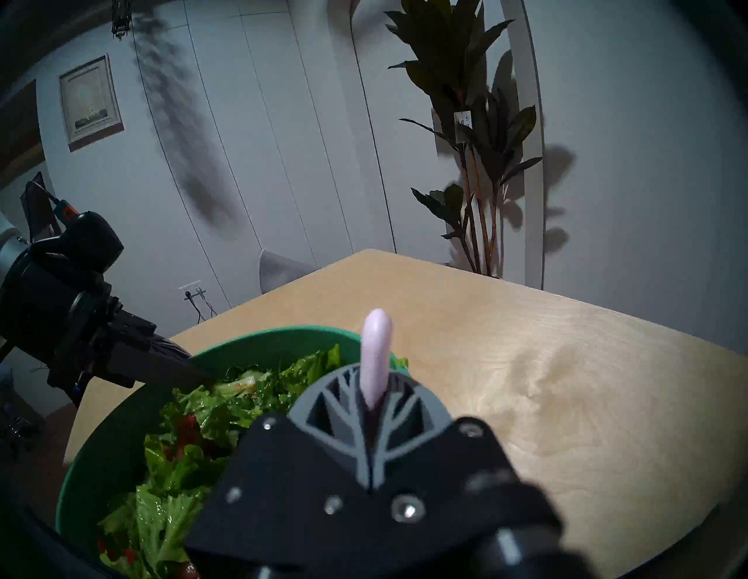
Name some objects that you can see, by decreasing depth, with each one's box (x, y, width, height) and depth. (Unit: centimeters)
gray chair: [259, 249, 59, 45]; 224.0 cm
white power outlet: [179, 280, 26, 19]; 204.9 cm
green potted plant: [385, 0, 156, 276]; 92.5 cm

